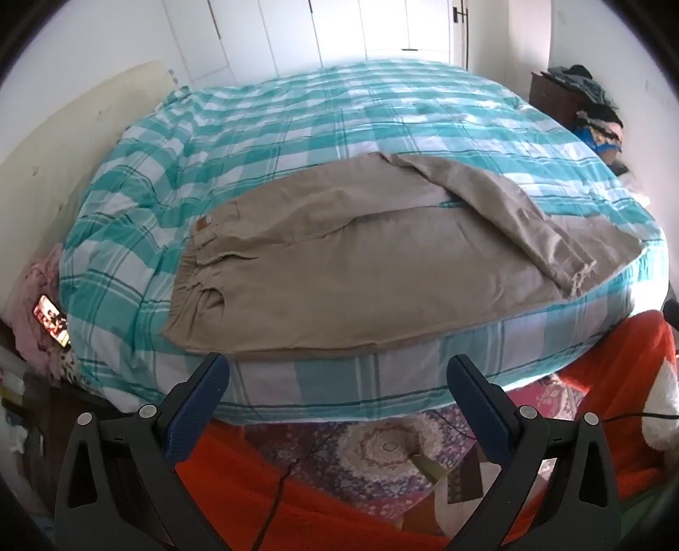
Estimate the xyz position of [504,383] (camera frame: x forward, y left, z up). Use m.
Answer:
(0.306, -0.250, -0.153)

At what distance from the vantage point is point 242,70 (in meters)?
1.59

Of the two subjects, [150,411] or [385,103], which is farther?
[385,103]

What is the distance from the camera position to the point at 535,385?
59.5 centimetres

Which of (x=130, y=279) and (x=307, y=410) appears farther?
(x=130, y=279)

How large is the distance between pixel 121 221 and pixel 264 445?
27.96 inches

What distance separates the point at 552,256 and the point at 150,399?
68.2 cm

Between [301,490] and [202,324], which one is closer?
[301,490]

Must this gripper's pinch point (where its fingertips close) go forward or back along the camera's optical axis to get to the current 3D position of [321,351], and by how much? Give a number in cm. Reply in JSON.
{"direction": "forward", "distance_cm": 16.1}

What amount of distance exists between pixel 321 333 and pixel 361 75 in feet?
4.25

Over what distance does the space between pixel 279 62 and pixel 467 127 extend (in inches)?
75.48

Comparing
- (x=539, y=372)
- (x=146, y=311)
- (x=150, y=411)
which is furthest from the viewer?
(x=146, y=311)

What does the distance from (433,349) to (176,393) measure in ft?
0.90

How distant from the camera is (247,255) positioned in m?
0.41

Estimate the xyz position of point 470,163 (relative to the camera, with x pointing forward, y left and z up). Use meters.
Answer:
(0.496, -0.308, 0.266)

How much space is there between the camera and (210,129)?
2.745 feet

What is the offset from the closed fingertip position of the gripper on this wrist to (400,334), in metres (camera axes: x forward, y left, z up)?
(0.157, -0.075, -0.027)

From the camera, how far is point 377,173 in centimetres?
50.3

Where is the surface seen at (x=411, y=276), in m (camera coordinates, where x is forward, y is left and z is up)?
(0.340, -0.102, 0.005)

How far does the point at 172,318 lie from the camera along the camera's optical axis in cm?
32.9

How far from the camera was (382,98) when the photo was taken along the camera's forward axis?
76.9 centimetres

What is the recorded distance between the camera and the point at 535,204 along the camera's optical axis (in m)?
0.37

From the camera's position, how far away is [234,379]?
1.015ft

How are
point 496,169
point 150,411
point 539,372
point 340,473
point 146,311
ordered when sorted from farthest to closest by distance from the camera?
point 340,473
point 496,169
point 146,311
point 539,372
point 150,411

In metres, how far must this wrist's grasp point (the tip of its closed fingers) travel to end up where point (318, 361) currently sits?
0.18

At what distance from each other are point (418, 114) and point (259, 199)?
0.56 meters

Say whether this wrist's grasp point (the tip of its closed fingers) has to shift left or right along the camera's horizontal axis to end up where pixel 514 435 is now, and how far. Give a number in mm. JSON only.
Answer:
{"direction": "right", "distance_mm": 53}
